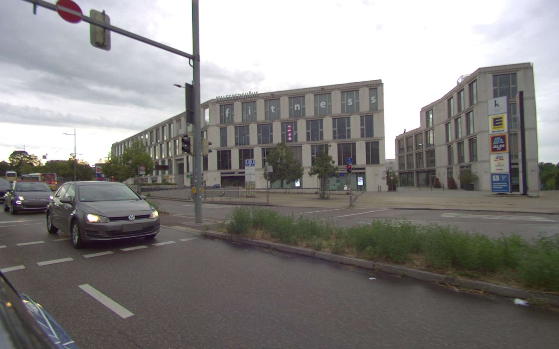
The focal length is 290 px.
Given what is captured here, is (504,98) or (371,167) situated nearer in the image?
(504,98)

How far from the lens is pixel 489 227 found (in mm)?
9505

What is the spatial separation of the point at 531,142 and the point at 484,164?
593cm

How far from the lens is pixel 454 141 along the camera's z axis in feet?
158

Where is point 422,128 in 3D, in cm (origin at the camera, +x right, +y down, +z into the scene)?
(3071, -912, 6037)

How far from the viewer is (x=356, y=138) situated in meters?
44.2

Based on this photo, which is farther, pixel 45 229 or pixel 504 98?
pixel 504 98

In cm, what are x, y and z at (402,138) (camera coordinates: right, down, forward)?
(3076, -817, 7032)

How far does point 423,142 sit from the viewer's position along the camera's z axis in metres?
60.5

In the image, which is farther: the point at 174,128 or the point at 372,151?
the point at 174,128

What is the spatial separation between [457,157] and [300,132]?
26133 mm

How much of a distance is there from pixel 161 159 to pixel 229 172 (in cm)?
2695

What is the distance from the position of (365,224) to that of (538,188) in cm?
4096

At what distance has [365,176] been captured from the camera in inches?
1720

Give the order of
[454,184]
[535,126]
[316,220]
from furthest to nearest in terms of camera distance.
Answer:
[454,184] > [535,126] > [316,220]

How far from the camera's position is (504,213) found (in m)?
14.5

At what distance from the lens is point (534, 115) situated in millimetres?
37700

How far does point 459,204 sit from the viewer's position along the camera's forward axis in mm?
20143

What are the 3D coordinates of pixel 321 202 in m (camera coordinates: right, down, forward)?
(3.60, 2.17, 22.35)

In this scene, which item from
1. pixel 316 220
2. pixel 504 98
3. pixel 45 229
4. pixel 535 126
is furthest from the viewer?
pixel 535 126

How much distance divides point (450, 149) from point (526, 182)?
2579cm

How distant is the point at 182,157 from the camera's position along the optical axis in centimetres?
6043

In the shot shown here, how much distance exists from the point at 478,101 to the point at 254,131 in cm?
3285
